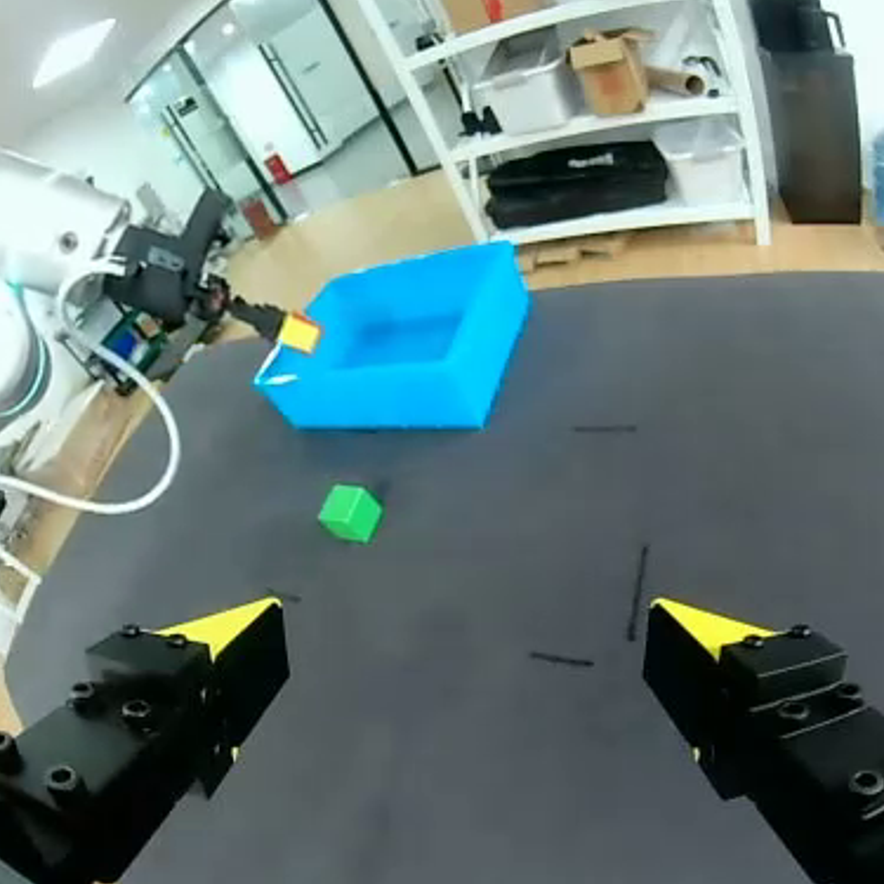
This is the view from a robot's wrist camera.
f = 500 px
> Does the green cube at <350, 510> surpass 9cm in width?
No
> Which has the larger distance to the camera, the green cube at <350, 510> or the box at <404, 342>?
The box is the farther one.
